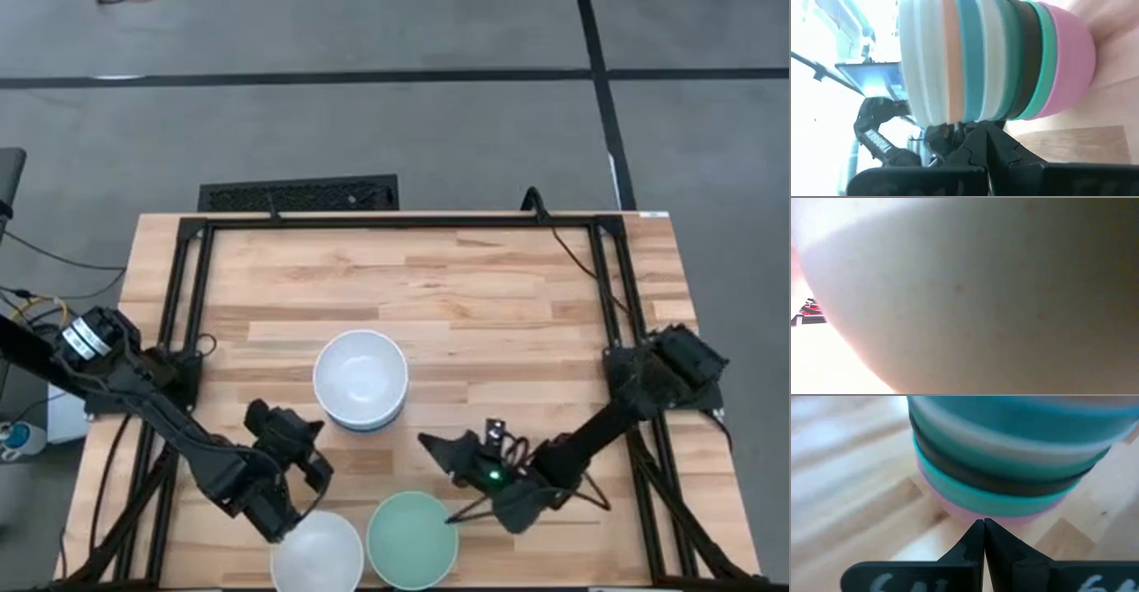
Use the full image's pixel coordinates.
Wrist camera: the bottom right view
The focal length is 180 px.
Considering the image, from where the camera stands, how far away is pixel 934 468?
0.136 metres

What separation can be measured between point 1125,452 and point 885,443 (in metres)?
0.399

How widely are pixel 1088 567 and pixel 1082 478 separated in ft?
0.884

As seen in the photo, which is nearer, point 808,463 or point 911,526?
point 911,526

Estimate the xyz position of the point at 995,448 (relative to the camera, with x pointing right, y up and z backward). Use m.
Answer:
(0.017, 0.028, -0.105)

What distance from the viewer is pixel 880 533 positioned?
7.67 inches

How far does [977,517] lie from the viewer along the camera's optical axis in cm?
16.4

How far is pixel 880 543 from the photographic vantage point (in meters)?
0.189

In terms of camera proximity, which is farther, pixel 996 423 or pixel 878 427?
pixel 878 427

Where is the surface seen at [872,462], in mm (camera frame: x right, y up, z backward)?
(-135, 48, -253)

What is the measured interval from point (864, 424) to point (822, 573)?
23.7cm

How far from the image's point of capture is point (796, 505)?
208 mm

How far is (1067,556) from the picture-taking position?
0.191m

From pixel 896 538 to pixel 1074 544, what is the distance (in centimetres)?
20.1

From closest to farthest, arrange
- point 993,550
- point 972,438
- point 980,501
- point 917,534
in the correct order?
point 993,550, point 972,438, point 980,501, point 917,534

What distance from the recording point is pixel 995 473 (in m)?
0.119

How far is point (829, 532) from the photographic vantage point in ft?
0.630
